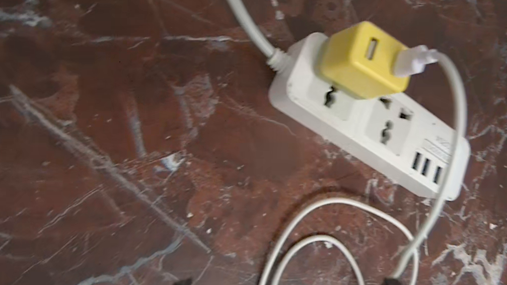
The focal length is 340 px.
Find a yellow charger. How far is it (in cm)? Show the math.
Position in the image: (360, 53)
Edges: (329, 37), (406, 88)
Apparent span = √((406 - 329)² + (88 - 37)²) = 92 px
Actual span ≈ 5.1 cm
Depth = focal length · actual span / apparent span = 340 · 5.1 / 92 = 18.8 cm
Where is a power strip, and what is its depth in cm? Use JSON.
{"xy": [386, 128], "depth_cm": 23.6}
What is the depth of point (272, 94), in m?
0.23
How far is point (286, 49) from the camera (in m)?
0.25
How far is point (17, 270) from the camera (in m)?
0.17
